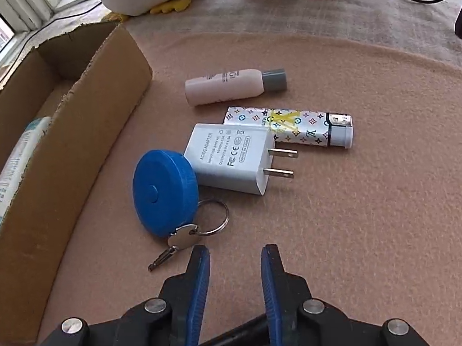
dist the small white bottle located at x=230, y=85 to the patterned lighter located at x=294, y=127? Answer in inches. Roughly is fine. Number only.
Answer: 2
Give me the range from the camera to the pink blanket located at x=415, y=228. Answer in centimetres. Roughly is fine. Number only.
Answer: 13
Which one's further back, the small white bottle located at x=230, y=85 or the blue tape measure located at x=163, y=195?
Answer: small white bottle
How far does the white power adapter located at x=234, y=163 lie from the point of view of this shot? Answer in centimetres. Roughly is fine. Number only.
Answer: 15
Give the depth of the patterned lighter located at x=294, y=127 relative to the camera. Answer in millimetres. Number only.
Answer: 162
